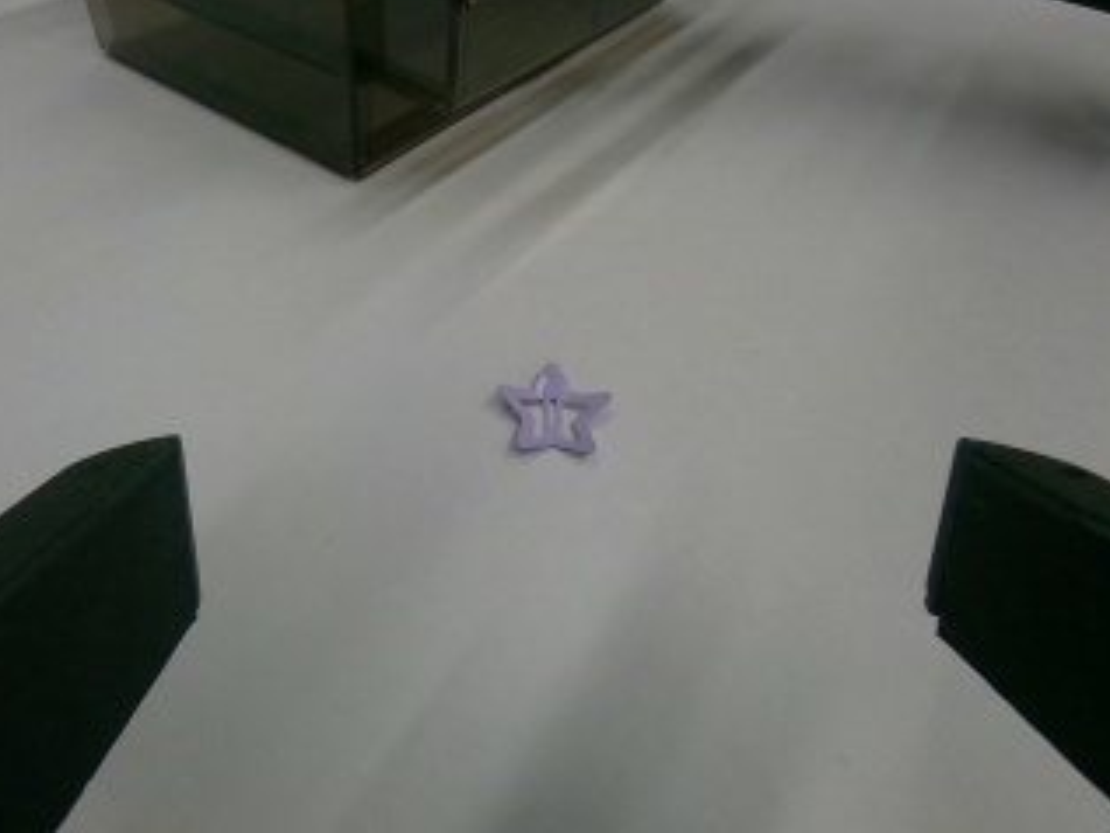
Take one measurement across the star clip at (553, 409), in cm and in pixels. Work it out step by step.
True size ≈ 2.4 cm
Edges: (504, 407), (595, 412)
Size in pixels = √((595 − 504)² + (412 − 407)²) = 91 px
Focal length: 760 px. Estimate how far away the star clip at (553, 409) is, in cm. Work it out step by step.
Depth = focal length × true size ÷ size in pixels = 760 × 2.4 ÷ 91 = 20.0 cm
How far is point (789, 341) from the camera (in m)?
0.224
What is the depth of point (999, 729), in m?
0.154
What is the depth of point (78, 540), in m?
0.070
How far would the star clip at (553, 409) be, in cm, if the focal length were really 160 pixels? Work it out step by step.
Depth = focal length × true size ÷ size in pixels = 160 × 2.4 ÷ 91 = 4.2 cm
